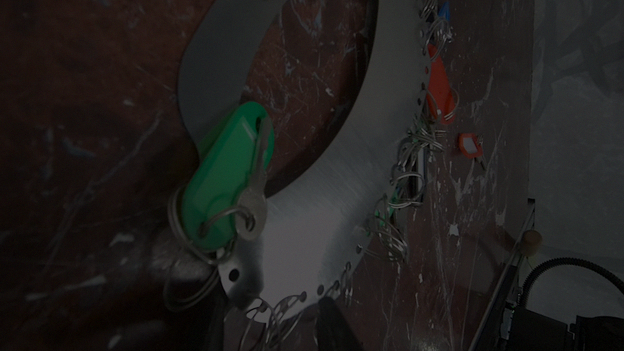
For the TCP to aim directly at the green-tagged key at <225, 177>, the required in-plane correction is 1.3 centimetres to the left and 4.1 centimetres up.
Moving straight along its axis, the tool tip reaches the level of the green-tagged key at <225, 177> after 1.3 centimetres.
